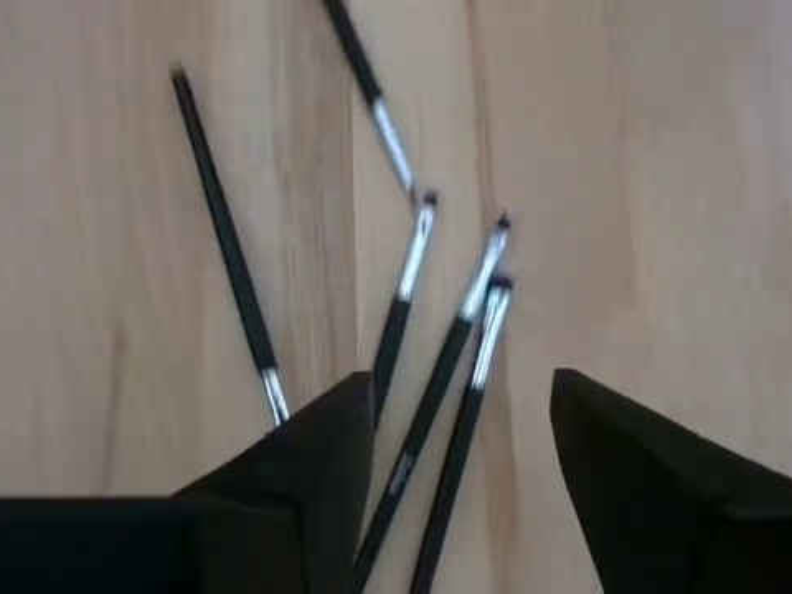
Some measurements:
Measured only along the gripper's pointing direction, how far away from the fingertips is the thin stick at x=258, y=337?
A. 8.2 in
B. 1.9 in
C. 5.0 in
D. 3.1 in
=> B
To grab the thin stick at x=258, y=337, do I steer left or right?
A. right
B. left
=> B
